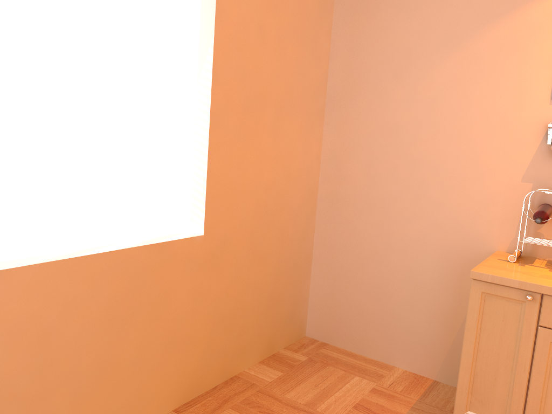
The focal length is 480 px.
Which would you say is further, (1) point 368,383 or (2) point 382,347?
(2) point 382,347

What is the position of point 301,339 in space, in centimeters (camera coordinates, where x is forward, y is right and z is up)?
(344, 18, -96)

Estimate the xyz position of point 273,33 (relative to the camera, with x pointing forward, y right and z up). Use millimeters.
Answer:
(2696, -17, 981)

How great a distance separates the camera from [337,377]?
2.93m

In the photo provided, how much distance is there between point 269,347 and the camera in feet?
10.3

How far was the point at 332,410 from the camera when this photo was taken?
8.40 ft

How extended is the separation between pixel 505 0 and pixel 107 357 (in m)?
2.71

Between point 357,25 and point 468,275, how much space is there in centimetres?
172

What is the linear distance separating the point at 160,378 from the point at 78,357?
1.70 ft

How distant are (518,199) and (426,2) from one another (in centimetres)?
128

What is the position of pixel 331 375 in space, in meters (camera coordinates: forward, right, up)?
(2.95, 0.34, -1.04)

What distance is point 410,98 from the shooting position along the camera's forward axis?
2.94 metres

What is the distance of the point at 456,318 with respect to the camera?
288cm

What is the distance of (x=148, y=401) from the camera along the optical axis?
231cm

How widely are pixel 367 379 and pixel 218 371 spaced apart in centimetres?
92

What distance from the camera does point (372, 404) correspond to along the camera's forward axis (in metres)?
2.65

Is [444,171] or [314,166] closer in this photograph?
[444,171]

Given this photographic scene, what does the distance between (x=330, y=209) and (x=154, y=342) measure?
60.9 inches

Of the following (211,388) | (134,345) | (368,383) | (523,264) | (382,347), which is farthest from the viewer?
(382,347)

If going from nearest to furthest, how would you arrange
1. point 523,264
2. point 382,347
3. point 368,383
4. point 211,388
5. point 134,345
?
point 134,345 → point 523,264 → point 211,388 → point 368,383 → point 382,347

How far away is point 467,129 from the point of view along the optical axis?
2.76 metres

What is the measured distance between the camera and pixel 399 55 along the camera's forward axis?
9.72 ft

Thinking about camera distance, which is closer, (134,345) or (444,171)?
(134,345)
